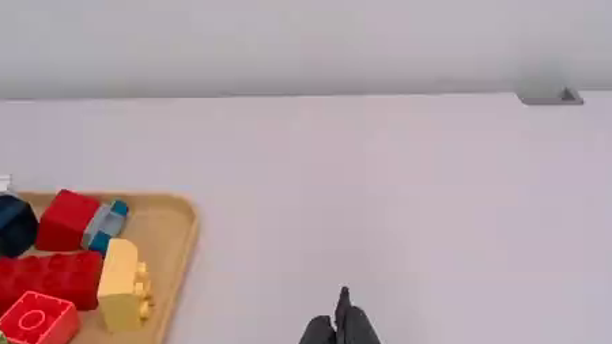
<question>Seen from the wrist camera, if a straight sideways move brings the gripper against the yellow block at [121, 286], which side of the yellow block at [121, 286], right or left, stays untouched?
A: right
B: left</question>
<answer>B: left</answer>
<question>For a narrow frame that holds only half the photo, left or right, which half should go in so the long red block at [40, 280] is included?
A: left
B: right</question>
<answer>A: left</answer>
